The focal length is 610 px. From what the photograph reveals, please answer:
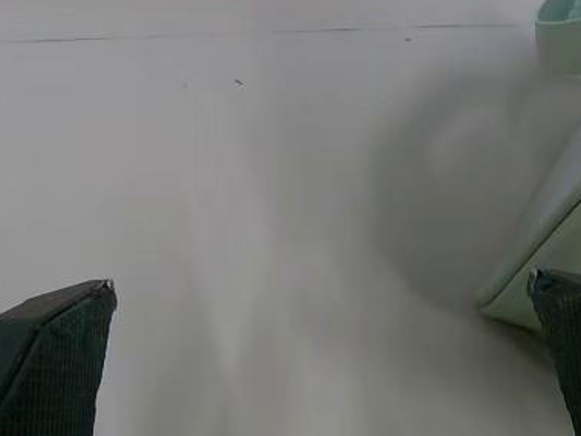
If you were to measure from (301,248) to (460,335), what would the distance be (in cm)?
6.3

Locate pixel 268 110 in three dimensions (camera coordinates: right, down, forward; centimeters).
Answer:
(-0.9, -4.8, 27.4)

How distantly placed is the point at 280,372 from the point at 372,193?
0.318ft

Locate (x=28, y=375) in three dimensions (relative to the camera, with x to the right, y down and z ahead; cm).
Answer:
(-2.9, 1.8, 6.6)

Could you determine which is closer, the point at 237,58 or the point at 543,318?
the point at 543,318

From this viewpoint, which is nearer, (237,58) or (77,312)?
(77,312)

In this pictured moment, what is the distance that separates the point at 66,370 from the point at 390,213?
0.183 m

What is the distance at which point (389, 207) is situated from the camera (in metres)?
0.248

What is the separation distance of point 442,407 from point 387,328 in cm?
3.2

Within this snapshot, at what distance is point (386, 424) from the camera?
17.8 centimetres

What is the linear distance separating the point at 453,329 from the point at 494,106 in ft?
0.526

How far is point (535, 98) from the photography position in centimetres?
34.5

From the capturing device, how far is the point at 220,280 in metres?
0.200

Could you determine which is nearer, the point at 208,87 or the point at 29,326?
the point at 29,326

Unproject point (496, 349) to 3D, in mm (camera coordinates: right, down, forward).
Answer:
(71, 45, 207)

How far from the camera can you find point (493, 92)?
0.337 meters

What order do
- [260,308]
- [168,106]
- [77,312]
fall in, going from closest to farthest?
[77,312], [260,308], [168,106]

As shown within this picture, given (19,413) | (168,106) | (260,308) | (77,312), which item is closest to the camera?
(19,413)

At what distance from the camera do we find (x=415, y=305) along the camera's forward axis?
21.3 centimetres

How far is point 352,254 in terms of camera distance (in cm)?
22.4

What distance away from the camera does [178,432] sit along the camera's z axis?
160 mm

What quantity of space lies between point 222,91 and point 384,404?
159 mm

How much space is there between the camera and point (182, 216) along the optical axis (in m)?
0.217
